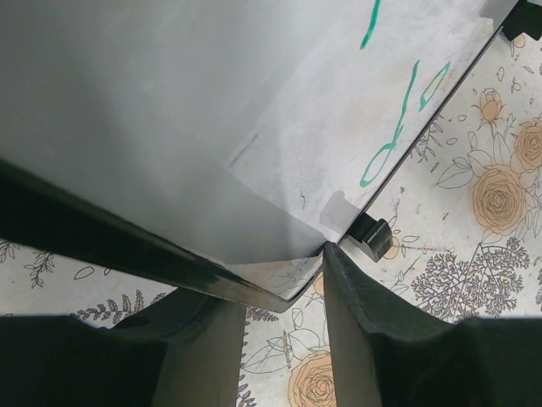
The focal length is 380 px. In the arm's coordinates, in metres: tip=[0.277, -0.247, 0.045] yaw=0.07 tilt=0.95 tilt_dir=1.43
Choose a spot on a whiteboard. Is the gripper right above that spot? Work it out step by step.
Whiteboard: pixel (204, 105)
Spot straight below the gripper: (287, 248)
Error right in the picture ~ -0.037 m
Error up in the picture ~ 0.027 m
Picture right, in the arm's axes = (cos(yaw), sin(yaw)) = (cos(0.07), sin(0.07)) = (0.998, 0.070)
Picture up, in the arm's axes = (-sin(yaw), cos(yaw)) = (-0.070, 0.998)
Move = error right * picture right + error up * picture up = -0.037 * (0.998, 0.070) + 0.027 * (-0.070, 0.998) = (-0.039, 0.024) m
Goal = tip + move = (0.277, -0.247) + (-0.039, 0.024) = (0.238, -0.223) m
Length of the move = sqrt((-0.039)**2 + 0.024**2) = 0.046 m
Lined up (within 0.02 m)? 0.046 >= 0.02, so no
